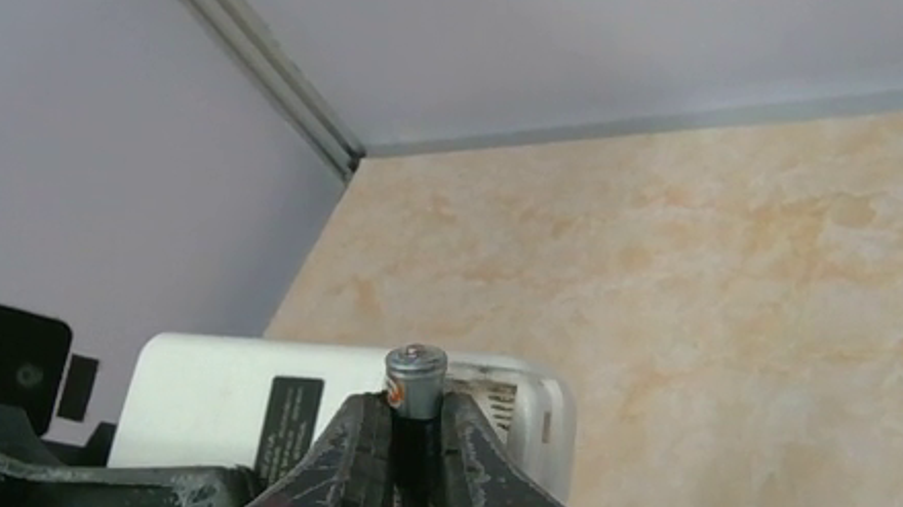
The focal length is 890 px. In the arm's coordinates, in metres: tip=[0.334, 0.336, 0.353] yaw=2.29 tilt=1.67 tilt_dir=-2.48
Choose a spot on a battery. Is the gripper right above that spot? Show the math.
Battery: pixel (413, 388)
Spot straight below the gripper: (414, 413)
Offset right in the image ≈ 0.007 m
Offset up in the image ≈ -0.005 m (measured in the arm's xy plane; from this camera angle, the point appears above the landing spot)
Image right, in the arm's axes = (cos(yaw), sin(yaw)) = (cos(2.29), sin(2.29)) = (-0.659, 0.752)
Image up, in the arm's axes = (-sin(yaw), cos(yaw)) = (-0.752, -0.659)
Move = offset right × image right + offset up × image up = 0.007 × (-0.659, 0.752) + (-0.005) × (-0.752, -0.659) = (-0.001, 0.009) m
New position = tip + move = (0.334, 0.336) + (-0.001, 0.009) = (0.333, 0.345) m
Length of the move = √((-0.001)² + 0.009²) = 0.009 m
Lined up (within 0.02 m)? 0.009 < 0.02, so yes
